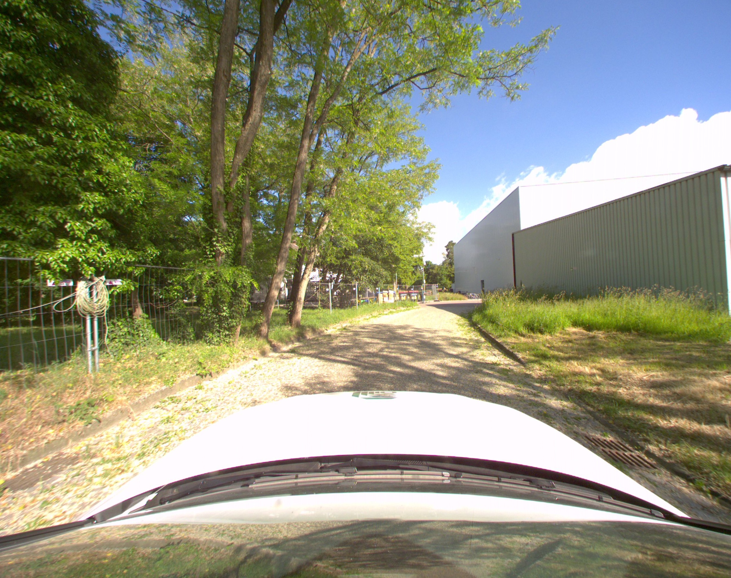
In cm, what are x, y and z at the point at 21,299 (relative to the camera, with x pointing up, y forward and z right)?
(-79, 1901, -2423)

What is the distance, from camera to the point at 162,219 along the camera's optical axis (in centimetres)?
679

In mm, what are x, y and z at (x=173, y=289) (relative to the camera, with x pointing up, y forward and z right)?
(-46, 6119, -4415)

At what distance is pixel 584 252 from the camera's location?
13.3 m

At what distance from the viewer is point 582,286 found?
1366cm

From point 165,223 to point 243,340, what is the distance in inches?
136

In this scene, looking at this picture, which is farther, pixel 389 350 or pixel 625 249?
pixel 625 249

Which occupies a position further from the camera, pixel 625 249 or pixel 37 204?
pixel 625 249

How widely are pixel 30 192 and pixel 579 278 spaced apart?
716 inches

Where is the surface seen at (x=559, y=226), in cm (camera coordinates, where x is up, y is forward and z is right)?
(333, 1527, 1057)

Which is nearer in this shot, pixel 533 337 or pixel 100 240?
pixel 100 240

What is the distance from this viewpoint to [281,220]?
8229 mm

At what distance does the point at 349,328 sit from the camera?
36.9 feet

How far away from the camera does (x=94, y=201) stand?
150 inches

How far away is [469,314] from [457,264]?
67005 millimetres

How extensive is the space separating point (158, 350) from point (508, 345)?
7783 millimetres

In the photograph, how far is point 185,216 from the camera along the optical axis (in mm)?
5456

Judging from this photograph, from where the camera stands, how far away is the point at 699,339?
5.75 meters

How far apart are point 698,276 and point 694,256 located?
2.02ft

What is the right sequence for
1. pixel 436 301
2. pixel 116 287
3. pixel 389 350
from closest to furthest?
pixel 116 287, pixel 389 350, pixel 436 301

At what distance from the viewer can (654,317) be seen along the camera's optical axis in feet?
22.9

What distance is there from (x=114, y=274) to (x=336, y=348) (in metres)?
4.86

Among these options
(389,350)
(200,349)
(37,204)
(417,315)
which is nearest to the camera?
(37,204)
